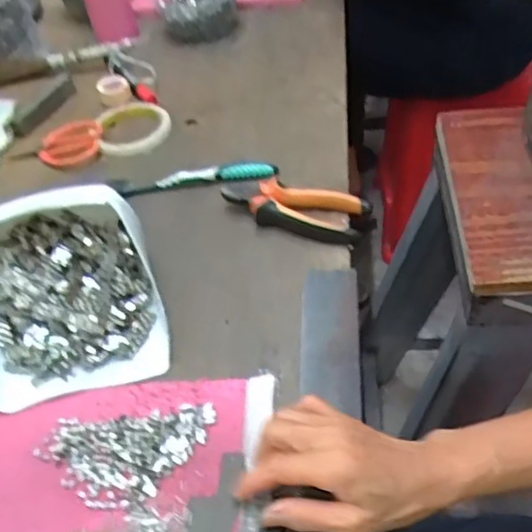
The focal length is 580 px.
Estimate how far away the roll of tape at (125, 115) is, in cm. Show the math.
Edges: (95, 121), (171, 121)
Actual size ≈ 9.4 cm
Apparent size = 171 - 95 = 76 px
Distance from the camera = focal length · actual size / apparent size = 580 · 9.4 / 76 = 71.7 cm
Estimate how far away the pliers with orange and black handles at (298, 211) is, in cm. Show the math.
Edges: (221, 190), (374, 225)
Actual size ≈ 15.9 cm
Apparent size = √((374 - 221)² + (225 - 190)²) = 157 px
Distance from the camera = focal length · actual size / apparent size = 580 · 15.9 / 157 = 58.7 cm
